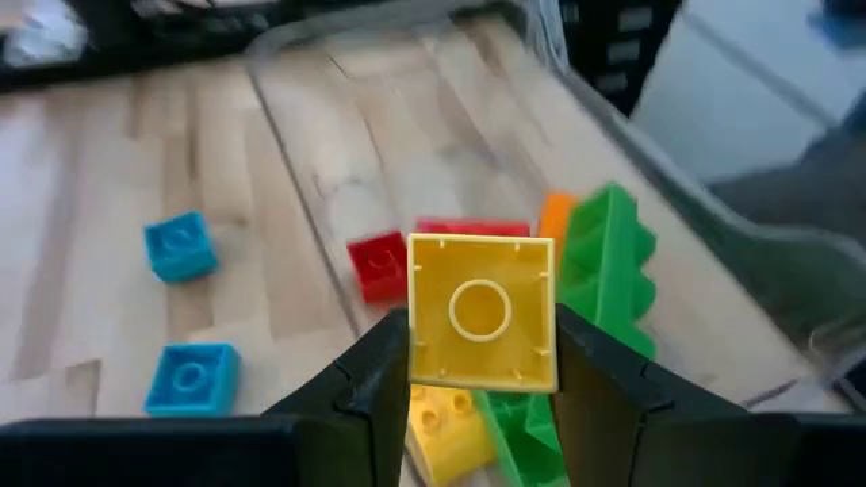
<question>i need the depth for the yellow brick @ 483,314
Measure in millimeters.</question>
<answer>The depth is 94 millimeters.</answer>
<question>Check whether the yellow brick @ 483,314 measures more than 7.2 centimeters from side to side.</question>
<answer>No</answer>
